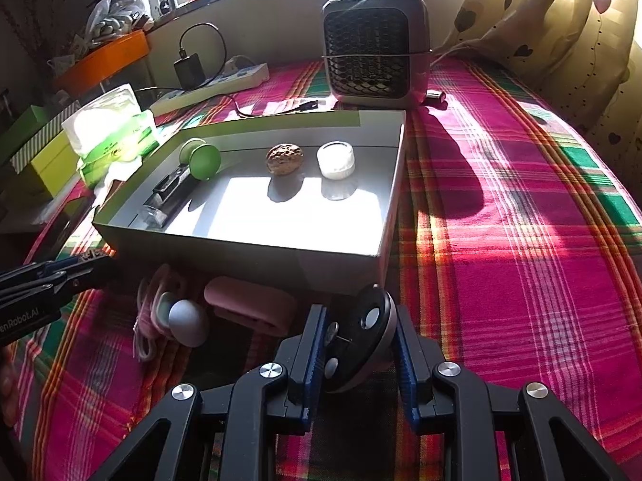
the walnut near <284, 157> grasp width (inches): 1
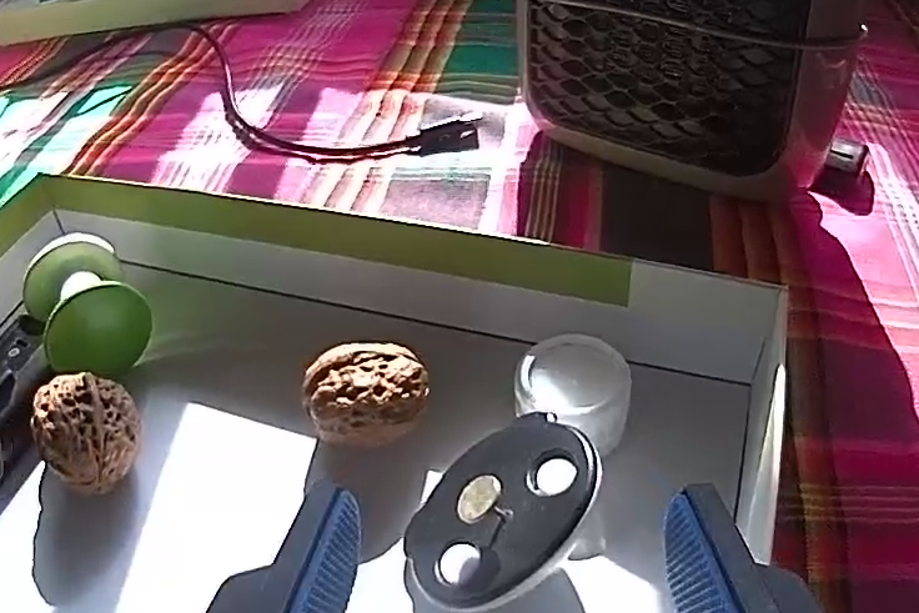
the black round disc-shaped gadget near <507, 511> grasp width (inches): 2
